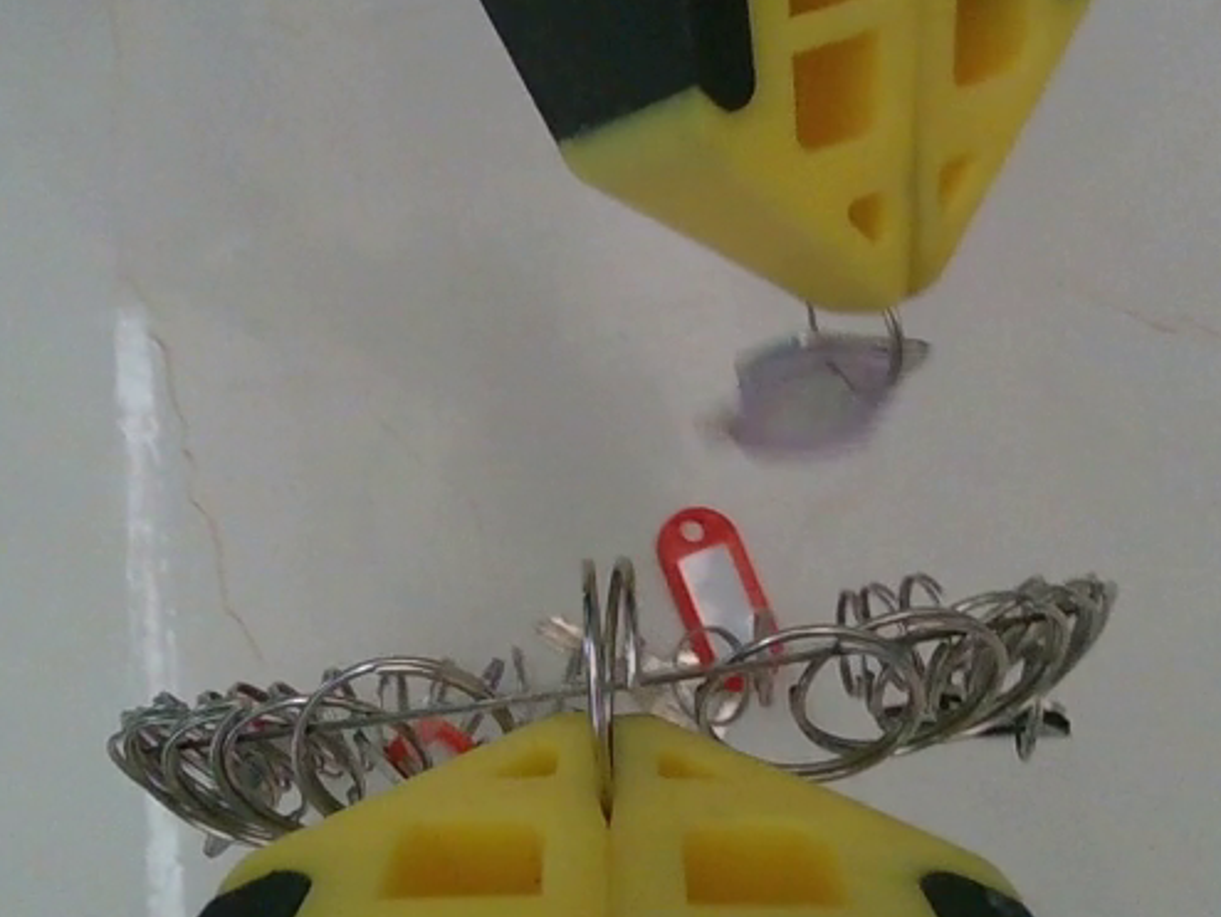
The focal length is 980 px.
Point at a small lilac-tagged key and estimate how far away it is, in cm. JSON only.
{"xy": [816, 389], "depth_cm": 27.0}
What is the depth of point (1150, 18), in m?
0.313
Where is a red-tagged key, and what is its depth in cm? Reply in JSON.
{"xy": [713, 582], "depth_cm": 25.0}
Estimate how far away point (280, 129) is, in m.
0.288
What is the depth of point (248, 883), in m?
0.063
